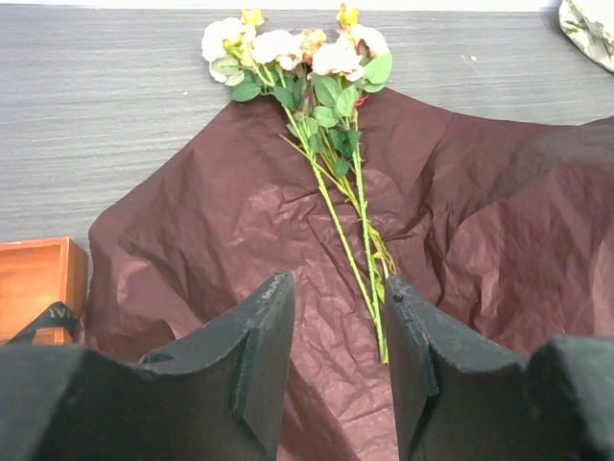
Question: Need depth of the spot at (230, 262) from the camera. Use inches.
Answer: About 18.2 inches from the camera.

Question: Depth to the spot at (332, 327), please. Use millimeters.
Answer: The spot at (332, 327) sits about 445 millimeters away.

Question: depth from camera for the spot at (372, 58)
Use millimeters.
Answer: About 558 millimeters.

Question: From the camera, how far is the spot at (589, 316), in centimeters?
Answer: I'd say 32.6 centimeters.

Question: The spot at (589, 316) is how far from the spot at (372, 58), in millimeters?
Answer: It's about 412 millimeters.

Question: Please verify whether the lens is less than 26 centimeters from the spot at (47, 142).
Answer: nope

